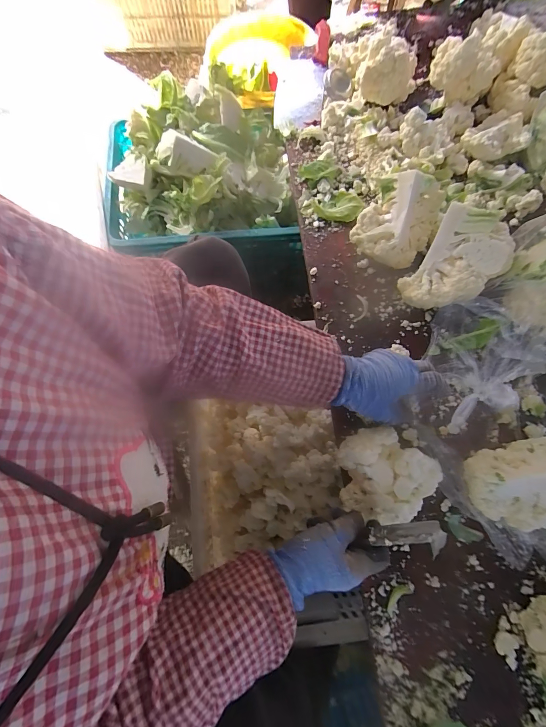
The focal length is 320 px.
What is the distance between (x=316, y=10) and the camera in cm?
79.4

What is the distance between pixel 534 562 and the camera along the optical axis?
40.1 cm

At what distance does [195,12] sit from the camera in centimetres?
100.9

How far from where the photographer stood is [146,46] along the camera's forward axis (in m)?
1.08

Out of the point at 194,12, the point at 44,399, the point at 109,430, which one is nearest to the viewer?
the point at 44,399

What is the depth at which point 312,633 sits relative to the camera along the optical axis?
470mm

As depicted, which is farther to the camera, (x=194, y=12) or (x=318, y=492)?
(x=194, y=12)

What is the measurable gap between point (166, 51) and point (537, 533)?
5.247 feet

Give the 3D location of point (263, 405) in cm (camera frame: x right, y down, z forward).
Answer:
(-1.8, 8.0, 61.1)

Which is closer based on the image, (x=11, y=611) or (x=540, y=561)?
(x=11, y=611)

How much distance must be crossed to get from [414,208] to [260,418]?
416mm

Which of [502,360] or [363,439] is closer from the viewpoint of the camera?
[363,439]

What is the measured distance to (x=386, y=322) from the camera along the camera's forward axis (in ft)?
1.61

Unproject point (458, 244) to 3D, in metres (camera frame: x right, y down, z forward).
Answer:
(0.248, -0.159, 0.425)

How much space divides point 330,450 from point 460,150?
58.2cm

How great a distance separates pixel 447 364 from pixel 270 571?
13.92 inches

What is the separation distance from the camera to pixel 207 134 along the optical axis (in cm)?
64.6

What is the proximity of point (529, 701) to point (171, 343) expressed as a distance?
0.57m

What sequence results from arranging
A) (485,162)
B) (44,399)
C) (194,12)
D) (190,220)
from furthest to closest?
(194,12) → (190,220) → (485,162) → (44,399)

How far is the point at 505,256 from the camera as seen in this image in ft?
1.33

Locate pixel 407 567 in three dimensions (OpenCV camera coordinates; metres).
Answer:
(0.171, 0.260, 0.405)

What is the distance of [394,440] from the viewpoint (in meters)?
0.38

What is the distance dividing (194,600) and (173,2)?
1.47 metres
